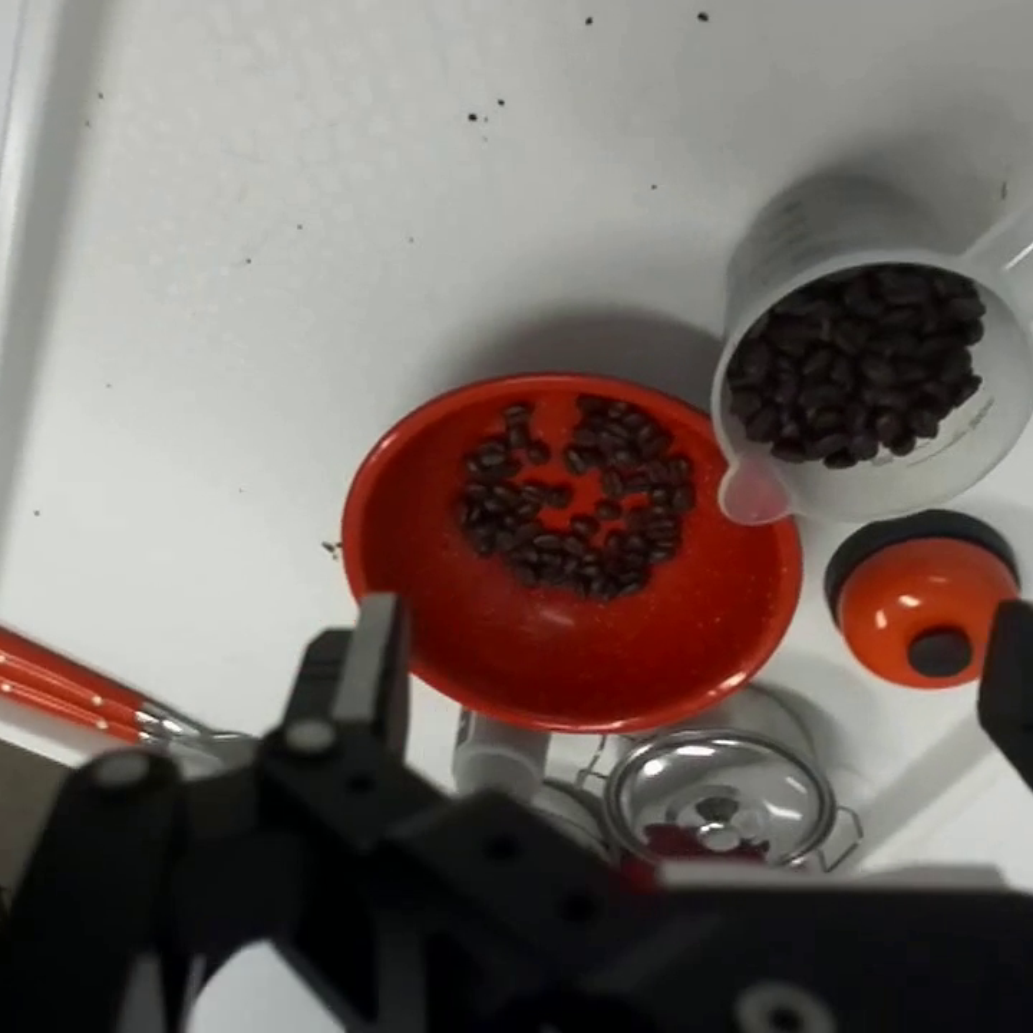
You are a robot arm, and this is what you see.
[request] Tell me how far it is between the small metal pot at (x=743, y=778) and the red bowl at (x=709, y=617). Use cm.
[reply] Straight-line distance, the small metal pot at (x=743, y=778) to the red bowl at (x=709, y=617): 8.3 centimetres.
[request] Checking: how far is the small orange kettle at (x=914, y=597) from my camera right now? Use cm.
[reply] The small orange kettle at (x=914, y=597) has a depth from the camera of 38.3 centimetres.
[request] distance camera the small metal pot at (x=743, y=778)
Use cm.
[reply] The depth of the small metal pot at (x=743, y=778) is 44.5 centimetres.
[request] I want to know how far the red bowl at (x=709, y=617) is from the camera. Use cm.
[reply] The red bowl at (x=709, y=617) appears at a camera distance of 40.8 centimetres.
